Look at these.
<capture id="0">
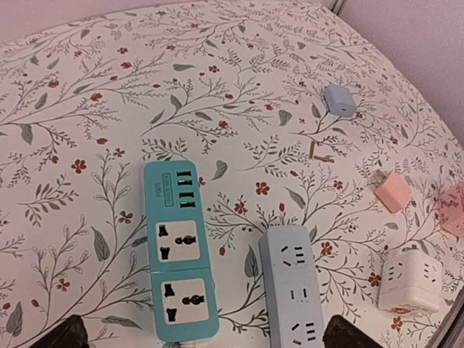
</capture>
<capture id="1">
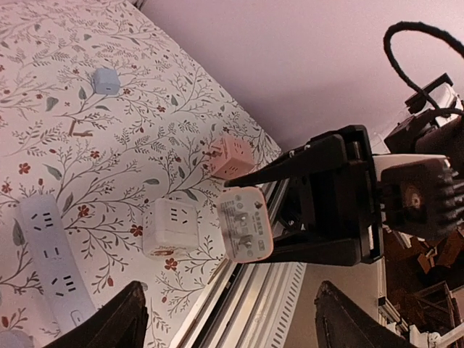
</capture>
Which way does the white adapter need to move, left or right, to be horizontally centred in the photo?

Right.

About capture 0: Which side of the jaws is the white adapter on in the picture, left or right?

Right.

